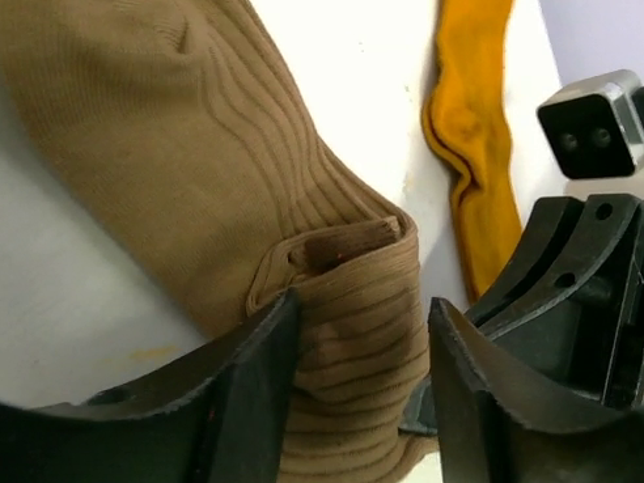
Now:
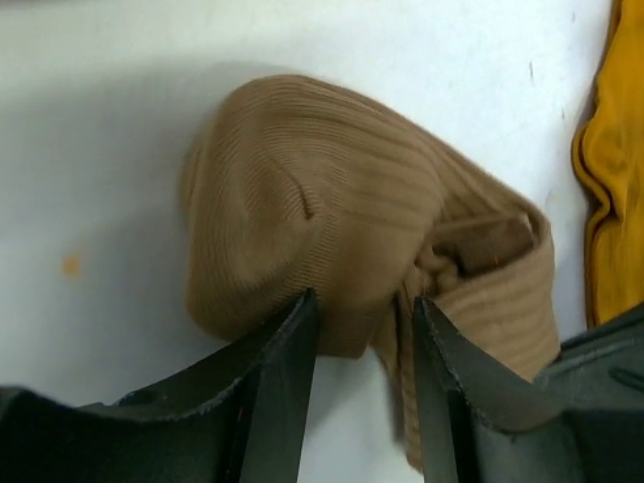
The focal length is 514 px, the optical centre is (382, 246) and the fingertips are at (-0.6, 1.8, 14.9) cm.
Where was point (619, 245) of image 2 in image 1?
[486, 209]
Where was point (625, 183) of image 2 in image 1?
[481, 146]
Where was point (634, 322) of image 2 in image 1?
[490, 314]
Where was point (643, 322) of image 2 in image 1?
[499, 313]
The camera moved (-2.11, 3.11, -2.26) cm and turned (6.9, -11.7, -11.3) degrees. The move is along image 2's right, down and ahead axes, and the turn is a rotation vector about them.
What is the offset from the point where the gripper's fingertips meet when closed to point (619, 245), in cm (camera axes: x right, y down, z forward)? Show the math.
Match in image 1: (486, 209)
Lens distortion: small
Without the rotation = (486, 209) rotated by (-6.9, 11.7, 11.3) degrees = (601, 304)
Shift in y = 304 - 245 = 59 px
Pixels from centre = 304 - 246 = 58 px
Depth = (focal length * move down - pixels from centre * move ahead) / shift = (514 * 3.11 - 58 * (-2.26)) / 59 = (1598.54 - (-131.08)) / 59 = 1729.62 / 59 = 29.3 cm
Right of the camera = (x - centre x) * depth / focal length = (619 - 382) * 29.3 / 514 = 13.5 cm
Down from the camera = (y - centre y) * depth / focal length = (245 - 246) * 29.3 / 514 = -0.1 cm
From the fingertips = (right, down, depth) - fingertips = (13.5, -0.1, 29.3) - (-0.6, 1.8, 14.9) = (14.1, -1.9, 14.4) cm
Between the fingers? no
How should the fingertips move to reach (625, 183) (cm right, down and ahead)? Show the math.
Match in image 1: (481, 146)
Lens distortion: small
Without the rotation = (481, 146) rotated by (-6.9, 11.7, 11.3) degrees = (606, 237)
Shift in y = 237 - 183 = 54 px
Pixels from centre = 237 - 246 = -9 px
Depth = (focal length * move down - pixels from centre * move ahead) / shift = (514 * 3.11 - (-9) * (-2.26)) / 54 = (1598.54 - 20.34) / 54 = 1578.2 / 54 = 29.2 cm
Right of the camera = (x - centre x) * depth / focal length = (625 - 382) * 29.2 / 514 = 13.8 cm
Down from the camera = (y - centre y) * depth / focal length = (183 - 246) * 29.2 / 514 = -3.6 cm
From the fingertips = (right, down, depth) - fingertips = (13.8, -3.6, 29.2) - (-0.6, 1.8, 14.9) = (14.4, -5.4, 14.3) cm
Between the fingers? no
